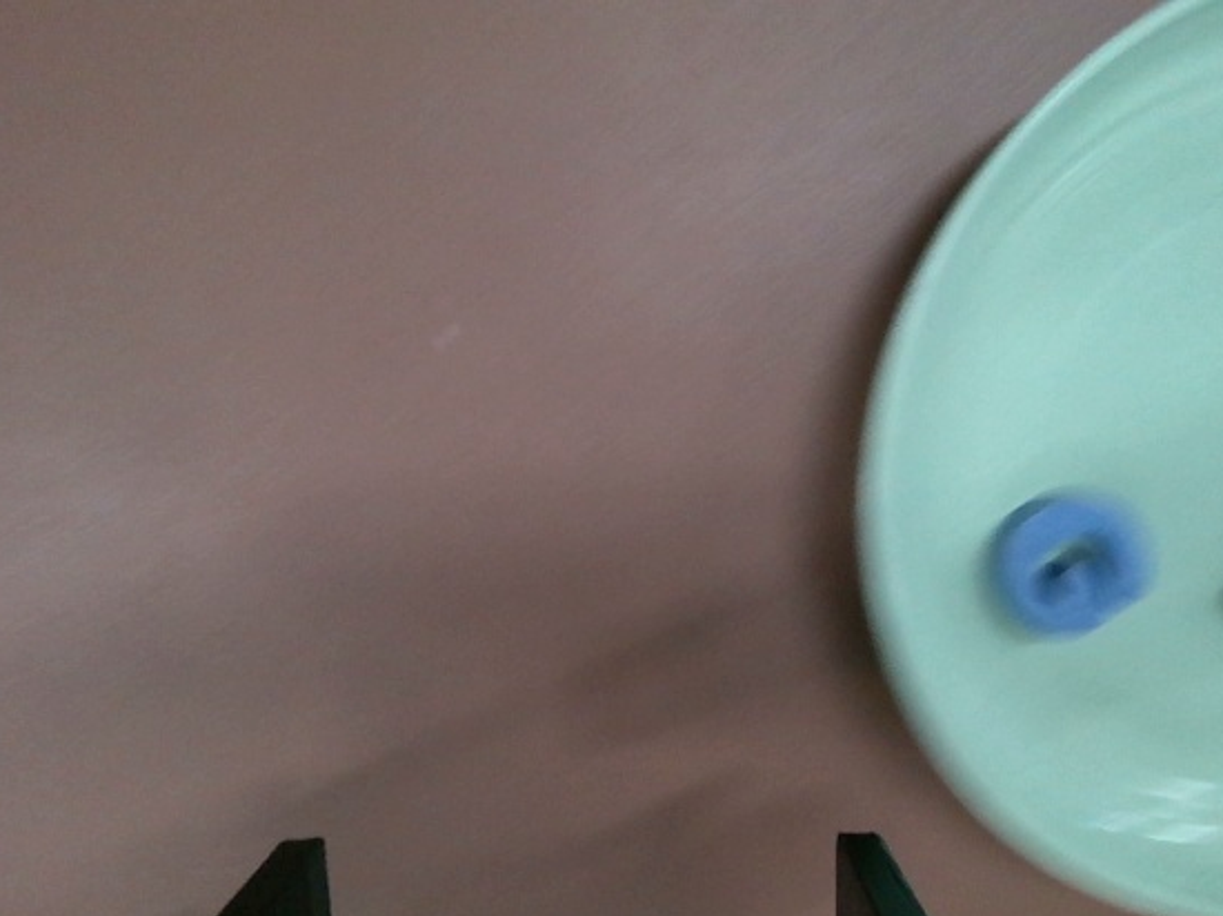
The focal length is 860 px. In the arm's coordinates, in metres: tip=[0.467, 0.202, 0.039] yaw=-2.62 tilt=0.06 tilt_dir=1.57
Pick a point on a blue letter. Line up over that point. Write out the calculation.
Blue letter: at (1066, 561)
Spot straight below the gripper: (598, 752)
Gap right in the picture ≈ 0.107 m
Gap up in the picture ≈ 0.048 m
Picture right, in the arm's axes = (cos(yaw), sin(yaw)) = (cos(-2.62), sin(-2.62)) = (-0.867, -0.498)
Picture up, in the arm's axes = (-sin(yaw), cos(yaw)) = (0.498, -0.867)
Move = gap right · picture right + gap up · picture up = 0.107 · (-0.867, -0.498) + 0.048 · (0.498, -0.867) = (-0.069, -0.095) m
Goal = tip + move = (0.467, 0.202) + (-0.069, -0.095) = (0.398, 0.107) m
Length of the move = √((-0.069)² + (-0.095)²) = 0.117 m
Lined up before the move (within 0.02 m)? 0.117 ≥ 0.02, so no
